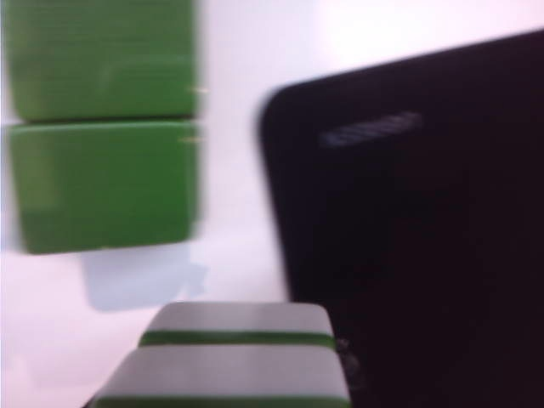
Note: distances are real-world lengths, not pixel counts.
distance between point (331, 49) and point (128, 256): 11 centimeters
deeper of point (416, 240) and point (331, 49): Point (416, 240)
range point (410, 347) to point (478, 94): 11 centimeters
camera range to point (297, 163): 14 centimeters
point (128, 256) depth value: 15 centimeters
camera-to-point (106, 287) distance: 15 centimeters
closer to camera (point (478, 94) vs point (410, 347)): Point (478, 94)
